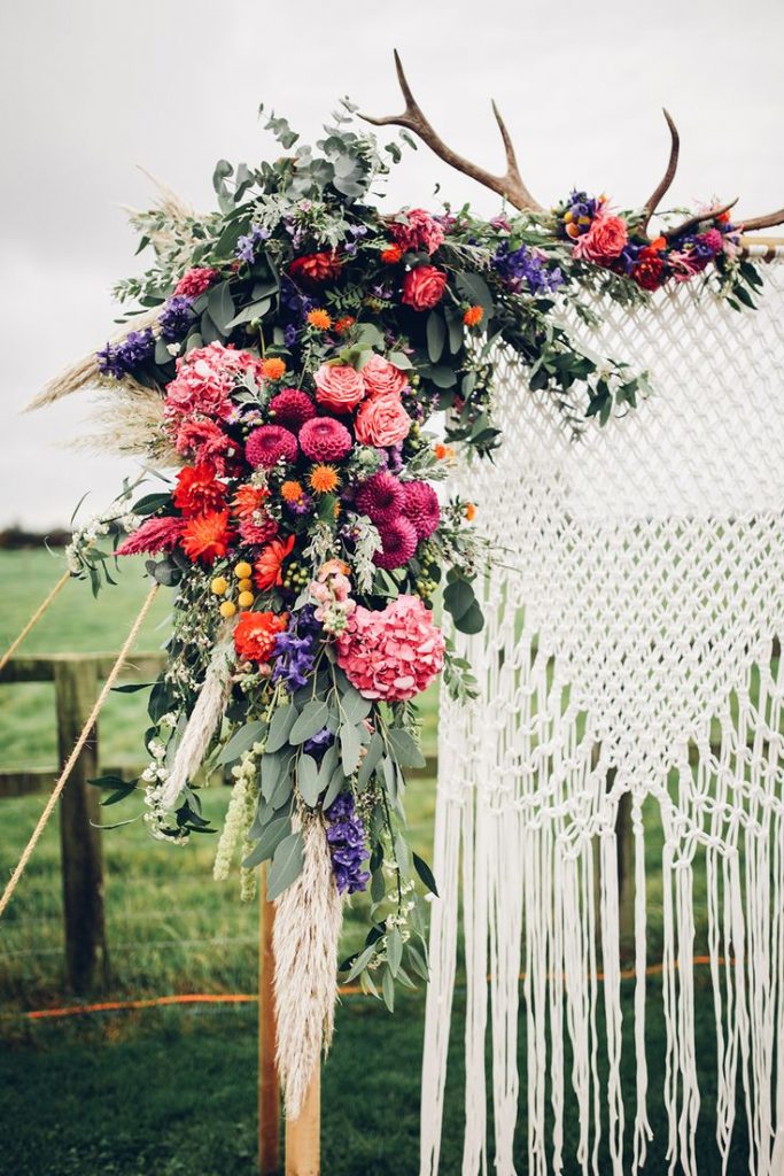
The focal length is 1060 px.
Operator: camera to the pink hydrangea at (392, 650) distance pls
A: 82cm
B: 155cm
C: 44cm
D: 23cm
Robot: B
Operator: Point (491, 219) is how far from the camera?
A: 178cm
B: 306cm
Robot: A
Operator: The floral arrangement or point (612, 601): which one is farther away from the camera?
A: the floral arrangement
B: point (612, 601)
Robot: B
Operator: Checking: how far is point (364, 824) from my camera right now?
A: 581cm
B: 308cm
C: 164cm
D: 1095cm
Robot: C
Operator: The floral arrangement at (339, 485) is how far from the pink hydrangea at (392, 650)?
A: 16cm
B: 9cm
C: 47cm
D: 27cm
Robot: D
Operator: depth from camera for point (452, 234)
A: 176cm
B: 380cm
C: 1773cm
D: 820cm
Robot: A
Operator: Estimate, in the real 3D scene, the distance from point (491, 219) to point (612, 601).
A: 38cm
B: 130cm
C: 71cm
D: 240cm
Robot: C
